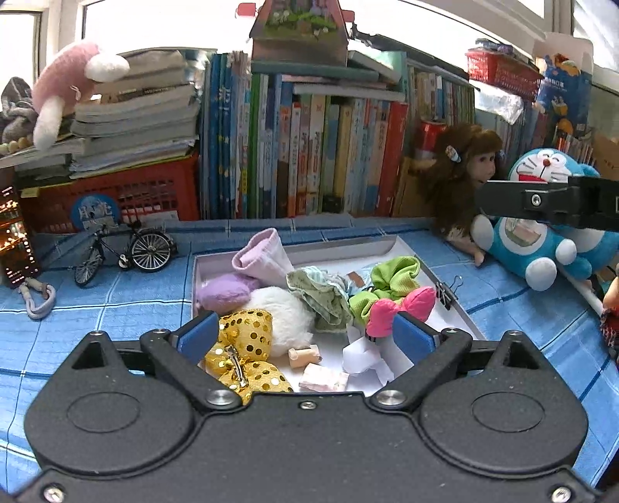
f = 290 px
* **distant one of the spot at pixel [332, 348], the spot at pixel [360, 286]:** The spot at pixel [360, 286]
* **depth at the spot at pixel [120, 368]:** 63mm
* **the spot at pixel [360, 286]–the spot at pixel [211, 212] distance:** 273mm
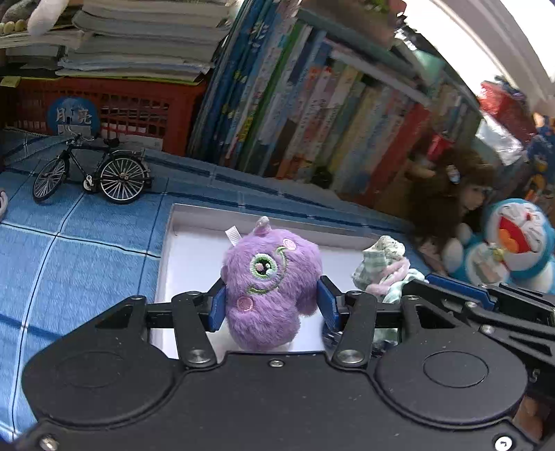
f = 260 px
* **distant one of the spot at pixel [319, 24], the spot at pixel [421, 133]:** The spot at pixel [421, 133]
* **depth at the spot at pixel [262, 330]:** 119mm
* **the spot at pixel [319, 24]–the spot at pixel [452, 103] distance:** 338mm
